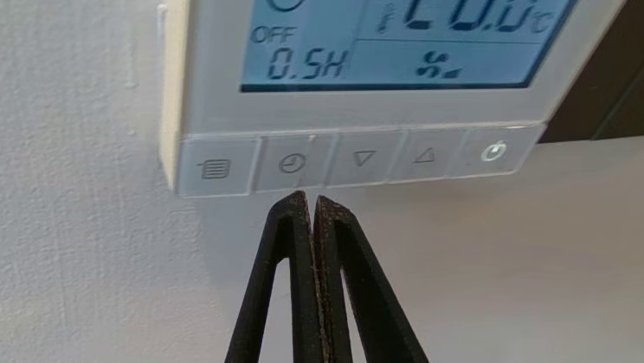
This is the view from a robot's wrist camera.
The white thermostat at (369, 112) lies at roughly 11.6 cm from the camera.
Between point (39, 140) and point (574, 157), the one lying at greater depth is point (574, 157).
The z-distance from the camera to point (160, 146) is 11.6 cm.
Of the two, point (152, 235) and point (68, 28), the one nearest the camera is point (68, 28).
Point (503, 147) sits 13.7 cm from the camera.
From the viewpoint of this photo, point (464, 37) is 11.3 cm away.
